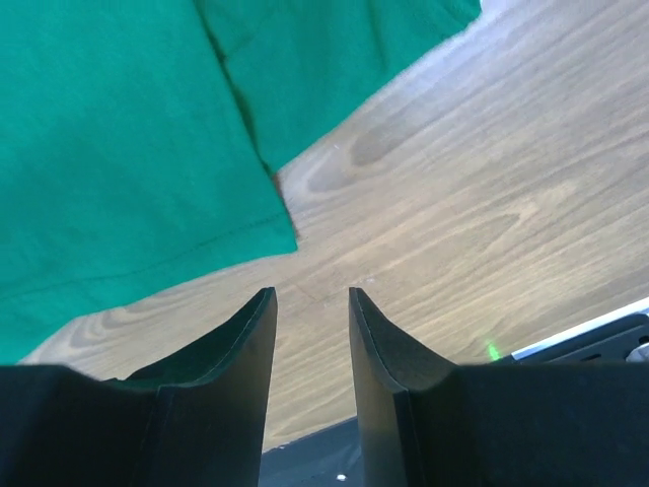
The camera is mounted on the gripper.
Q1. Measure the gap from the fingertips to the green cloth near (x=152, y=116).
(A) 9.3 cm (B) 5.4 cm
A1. (A)

